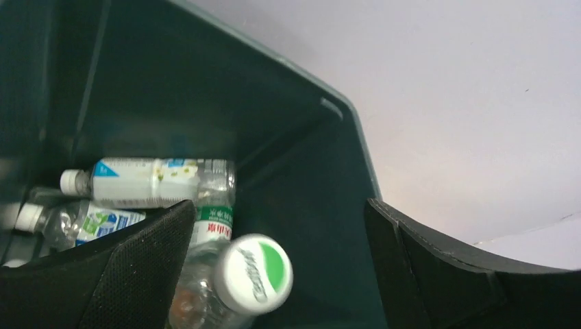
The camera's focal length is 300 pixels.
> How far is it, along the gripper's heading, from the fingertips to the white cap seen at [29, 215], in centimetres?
10.6 centimeters
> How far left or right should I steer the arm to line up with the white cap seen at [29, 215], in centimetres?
31.3 centimeters left
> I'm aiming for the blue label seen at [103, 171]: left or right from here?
Left
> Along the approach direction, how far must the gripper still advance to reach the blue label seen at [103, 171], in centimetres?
14.6 centimeters
